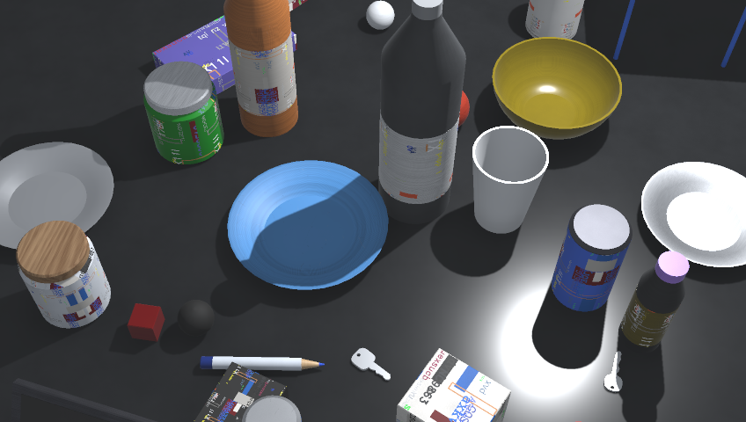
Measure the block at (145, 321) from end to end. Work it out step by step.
True span ≈ 3.6 cm
Edge pixels: (143, 338), (148, 305)
Span in pixels = √((148 - 143)² + (338 - 305)²) = 33 px
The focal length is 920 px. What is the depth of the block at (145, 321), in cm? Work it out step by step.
Depth = focal length × true span / span in pixels = 920 × 3.6 / 33 = 100.4 cm
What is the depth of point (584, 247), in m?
0.94
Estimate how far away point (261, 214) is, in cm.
110.7
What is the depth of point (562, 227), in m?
1.11
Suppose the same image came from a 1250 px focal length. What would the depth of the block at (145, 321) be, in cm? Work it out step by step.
Depth = focal length × true span / span in pixels = 1250 × 3.6 / 33 = 136.4 cm
